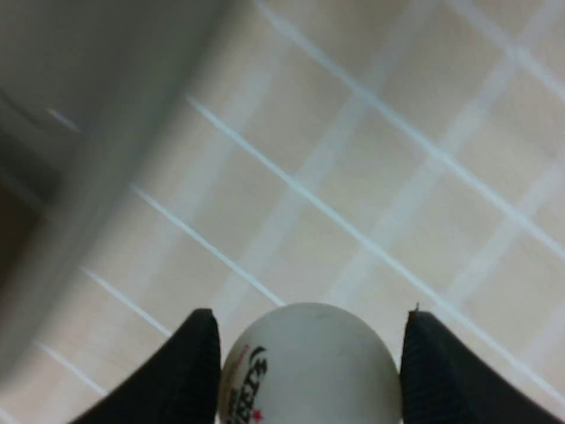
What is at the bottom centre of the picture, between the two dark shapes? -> It is a pale, rounded object with dark and red markings on its left side.
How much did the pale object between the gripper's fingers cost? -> The photo gives no sign of its price, so I can't tell.
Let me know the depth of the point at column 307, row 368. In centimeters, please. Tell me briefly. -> Depth: 9.6 centimetres.
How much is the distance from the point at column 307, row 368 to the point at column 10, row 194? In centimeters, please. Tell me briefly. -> I get 22.4 centimetres.
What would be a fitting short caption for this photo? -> Gripper holding a rounded object above tiles
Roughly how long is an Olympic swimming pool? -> 50 metres
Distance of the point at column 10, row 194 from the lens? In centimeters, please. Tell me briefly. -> It's 26.8 centimetres away.
